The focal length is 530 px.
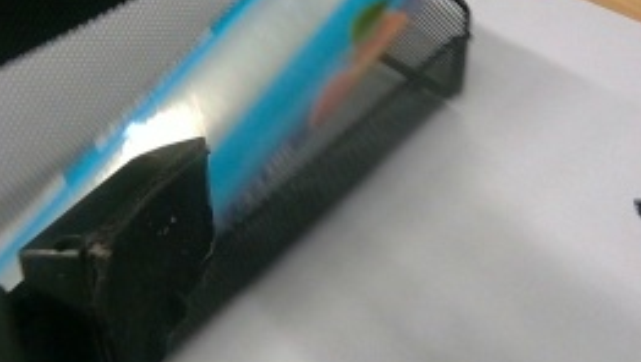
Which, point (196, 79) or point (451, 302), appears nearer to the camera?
point (196, 79)

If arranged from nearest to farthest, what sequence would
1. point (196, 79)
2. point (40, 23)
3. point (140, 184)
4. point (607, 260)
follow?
point (140, 184) < point (196, 79) < point (607, 260) < point (40, 23)

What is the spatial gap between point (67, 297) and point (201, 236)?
27mm

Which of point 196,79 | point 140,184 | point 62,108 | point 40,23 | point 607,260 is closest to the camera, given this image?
point 140,184

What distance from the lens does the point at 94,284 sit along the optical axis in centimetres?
6.5

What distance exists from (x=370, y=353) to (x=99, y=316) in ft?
0.620

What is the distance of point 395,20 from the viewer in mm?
214

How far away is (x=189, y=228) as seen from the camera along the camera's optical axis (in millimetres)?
86

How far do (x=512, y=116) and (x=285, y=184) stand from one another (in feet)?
0.455

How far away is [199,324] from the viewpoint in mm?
261

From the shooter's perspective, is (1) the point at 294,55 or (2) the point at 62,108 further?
(2) the point at 62,108

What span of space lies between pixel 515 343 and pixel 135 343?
19.8 cm

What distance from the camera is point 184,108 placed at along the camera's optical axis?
19.4 cm

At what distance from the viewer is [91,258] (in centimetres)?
6.5

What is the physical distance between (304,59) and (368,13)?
32 mm

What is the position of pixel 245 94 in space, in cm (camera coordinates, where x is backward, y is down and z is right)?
(-19.5, -3.2, -2.7)

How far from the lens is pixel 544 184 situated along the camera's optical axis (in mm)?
273

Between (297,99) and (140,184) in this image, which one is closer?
(140,184)

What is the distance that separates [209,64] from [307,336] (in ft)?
0.423

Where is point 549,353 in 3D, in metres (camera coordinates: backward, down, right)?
(-0.225, 0.074, 0.099)

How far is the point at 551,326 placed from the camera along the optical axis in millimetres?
231

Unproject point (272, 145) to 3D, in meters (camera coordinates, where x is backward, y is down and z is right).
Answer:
(-0.205, -0.014, -0.018)

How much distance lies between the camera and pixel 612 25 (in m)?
0.335
